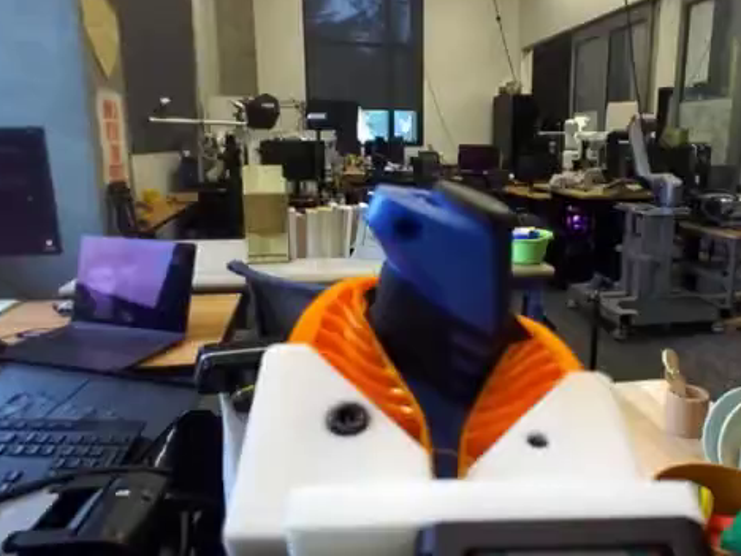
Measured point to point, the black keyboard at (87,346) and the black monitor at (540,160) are 526.1 cm apart.
